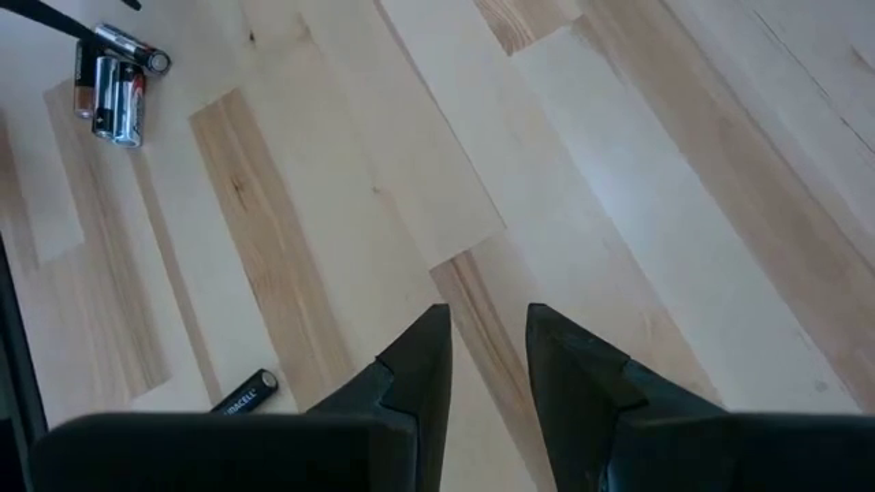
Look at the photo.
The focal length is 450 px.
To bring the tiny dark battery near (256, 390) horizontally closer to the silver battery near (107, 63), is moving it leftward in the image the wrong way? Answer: No.
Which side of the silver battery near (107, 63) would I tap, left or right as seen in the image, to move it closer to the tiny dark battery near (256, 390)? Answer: Left.
